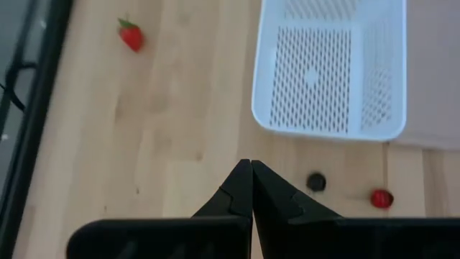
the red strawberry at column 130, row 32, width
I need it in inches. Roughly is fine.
1 inch
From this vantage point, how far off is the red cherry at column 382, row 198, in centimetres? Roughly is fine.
27 centimetres
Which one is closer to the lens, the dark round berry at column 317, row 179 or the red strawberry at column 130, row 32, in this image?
the dark round berry
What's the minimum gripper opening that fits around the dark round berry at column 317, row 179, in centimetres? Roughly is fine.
2 centimetres
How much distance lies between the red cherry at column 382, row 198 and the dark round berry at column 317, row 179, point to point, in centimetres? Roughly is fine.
8 centimetres
